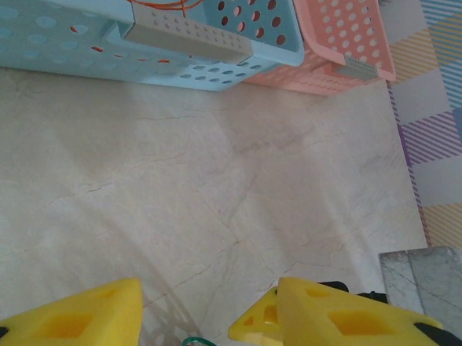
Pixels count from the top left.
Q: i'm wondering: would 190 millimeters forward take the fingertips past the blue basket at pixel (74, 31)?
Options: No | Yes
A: Yes
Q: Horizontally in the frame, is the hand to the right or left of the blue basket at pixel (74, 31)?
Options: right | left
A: right
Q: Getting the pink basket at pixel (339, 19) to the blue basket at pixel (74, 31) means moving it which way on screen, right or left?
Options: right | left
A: left
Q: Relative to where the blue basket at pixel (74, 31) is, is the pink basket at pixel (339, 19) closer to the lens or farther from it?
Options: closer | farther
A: farther
